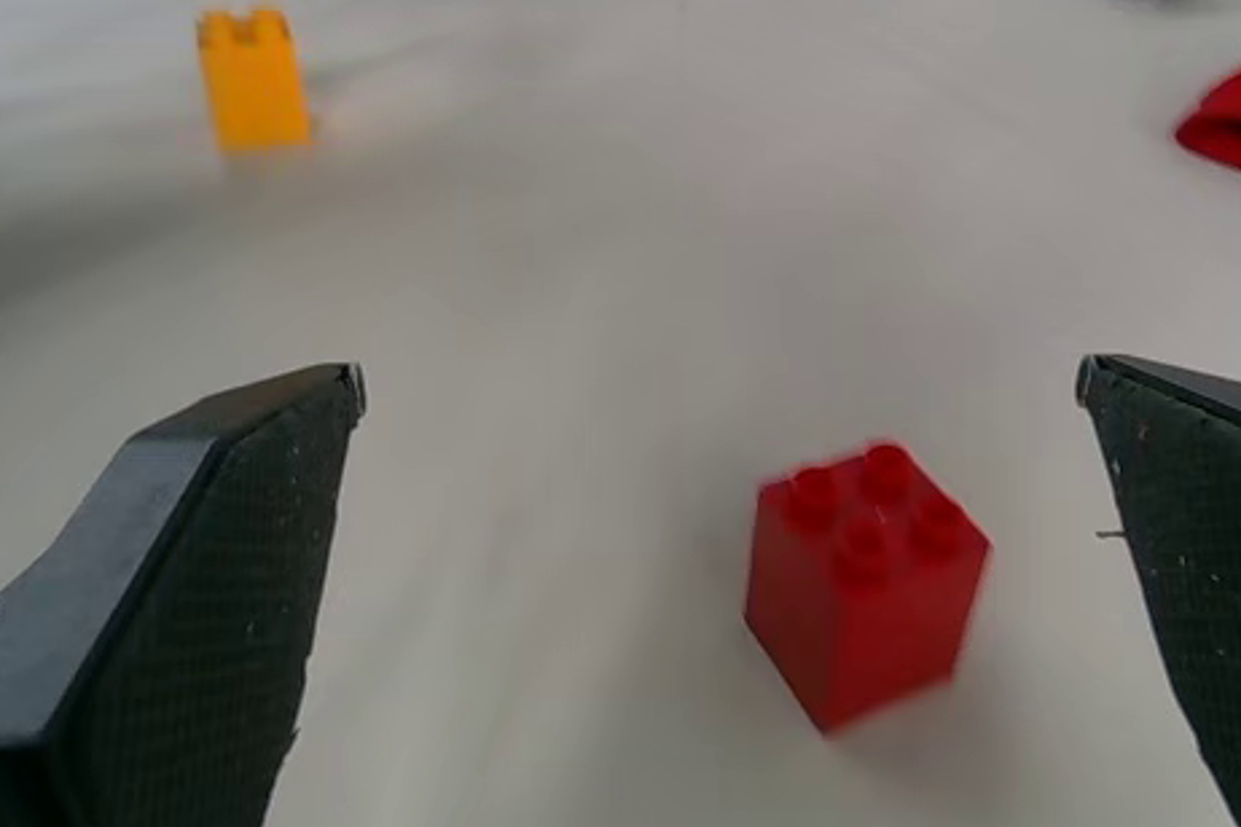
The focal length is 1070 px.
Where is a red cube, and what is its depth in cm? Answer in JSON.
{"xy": [868, 581], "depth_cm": 17.2}
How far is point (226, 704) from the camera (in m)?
0.070
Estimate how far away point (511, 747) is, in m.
0.186
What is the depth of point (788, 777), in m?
0.182
